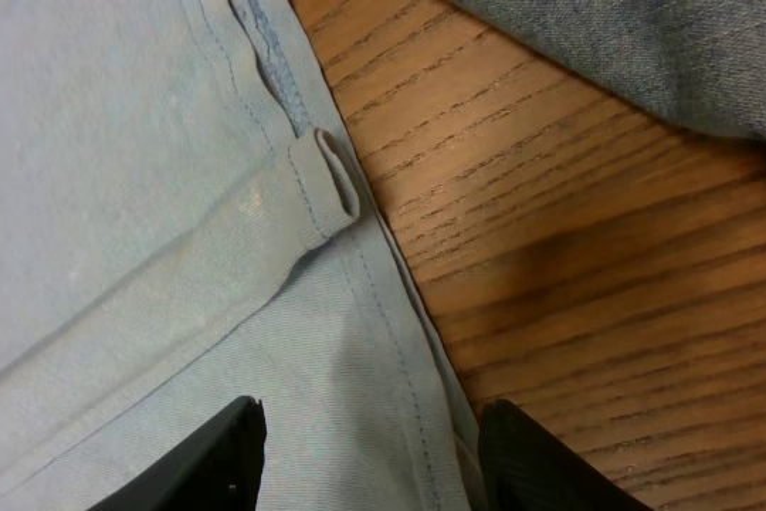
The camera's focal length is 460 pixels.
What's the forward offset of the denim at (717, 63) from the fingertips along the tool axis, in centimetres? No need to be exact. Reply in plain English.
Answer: Depth-wise, along the approach, the denim at (717, 63) lies in front of the fingers by 3 cm.
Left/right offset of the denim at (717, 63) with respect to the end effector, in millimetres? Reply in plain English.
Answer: Lining my fingers up with the denim at (717, 63) takes a sideways move of 71 mm right.
